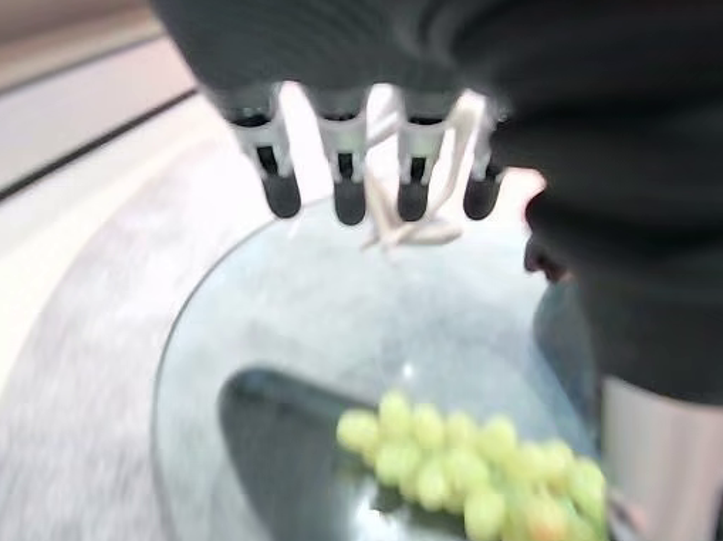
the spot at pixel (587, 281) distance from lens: 64 millimeters.
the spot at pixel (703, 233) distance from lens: 51 millimeters.
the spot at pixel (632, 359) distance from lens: 68 millimeters.
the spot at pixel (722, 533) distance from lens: 90 millimeters.
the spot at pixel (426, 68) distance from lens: 79 millimeters.
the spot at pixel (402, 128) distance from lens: 107 millimeters.
